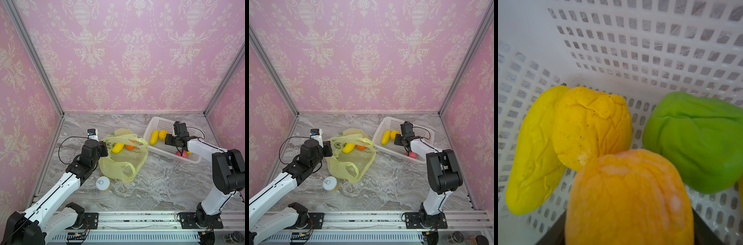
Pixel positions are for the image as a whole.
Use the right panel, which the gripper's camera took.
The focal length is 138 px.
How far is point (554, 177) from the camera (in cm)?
13.4
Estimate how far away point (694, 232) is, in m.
0.060
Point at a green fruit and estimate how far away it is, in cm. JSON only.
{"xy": [702, 142], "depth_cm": 7.9}
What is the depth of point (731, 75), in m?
0.109
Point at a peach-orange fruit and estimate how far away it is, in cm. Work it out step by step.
Location: (628, 197)
Edges: (569, 196), (688, 196)
Apparent size = 688 - 569 = 119 px
Real size ≈ 5.3 cm
Distance = focal length * real size / apparent size = 138 * 5.3 / 119 = 6.1 cm
